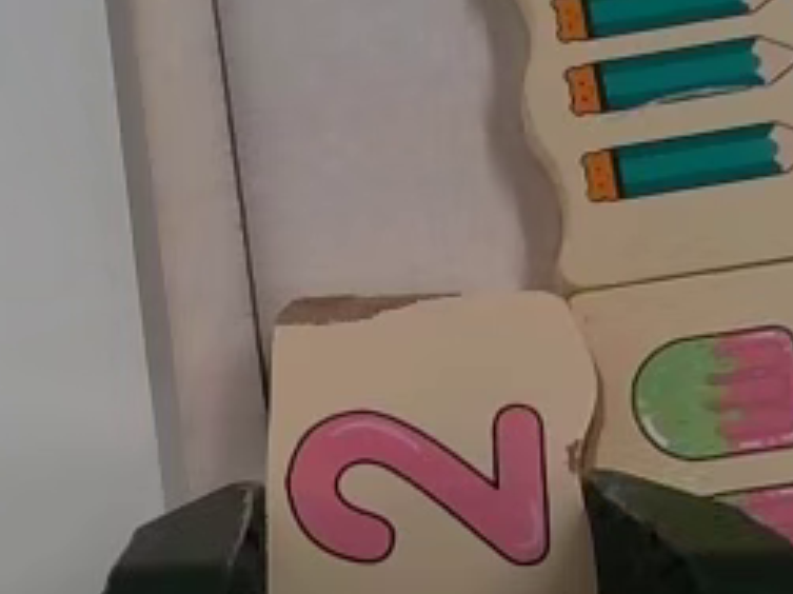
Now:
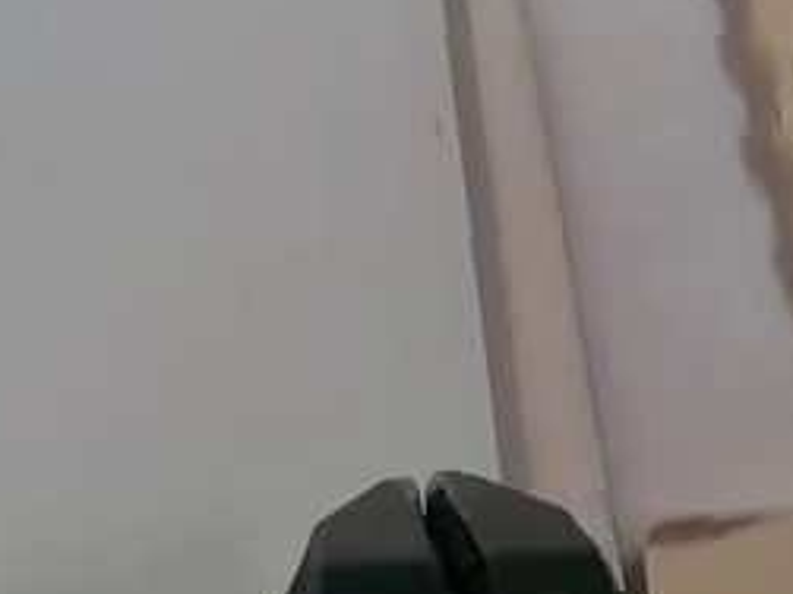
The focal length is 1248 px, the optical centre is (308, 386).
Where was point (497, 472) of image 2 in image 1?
[118, 244]
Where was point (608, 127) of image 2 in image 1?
out of view
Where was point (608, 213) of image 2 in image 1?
out of view
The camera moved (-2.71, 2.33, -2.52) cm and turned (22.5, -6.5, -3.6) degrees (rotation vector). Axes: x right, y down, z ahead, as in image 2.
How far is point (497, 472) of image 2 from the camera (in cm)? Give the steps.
Same point in image 1: (118, 244)
Lens distortion: small
Corrected for the turn = (118, 244) rotated by (-22.5, 6.5, 3.6) degrees = (253, 735)
Shift in y = 735 − 472 = 263 px
Pixels from centre = 735 − 386 = 349 px
Depth = (focal length × move down − pixels from centre × move ahead) / shift = (1248 × 2.33 − 349 × (-2.52)) / 263 = (2907.84 − (-879.48)) / 263 = 3787.32 / 263 = 14.4 cm
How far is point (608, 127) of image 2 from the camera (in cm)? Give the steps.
Same point in image 1: out of view, so can't triangulate
Estimated depth ≈ 16.7 cm
